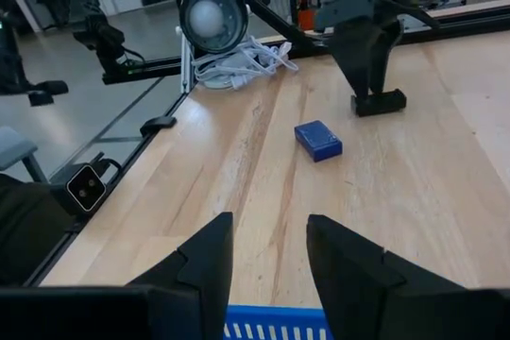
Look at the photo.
> Determine the physical width of the blue block. [cm] Digits only.
3.8
> Is the blue block nearer the camera than the blue tray, or is it the reverse?
blue tray
> How far off is the blue block seen at (323, 145) from the blue tray seen at (253, 322)? [cm] Digits only.
22.9
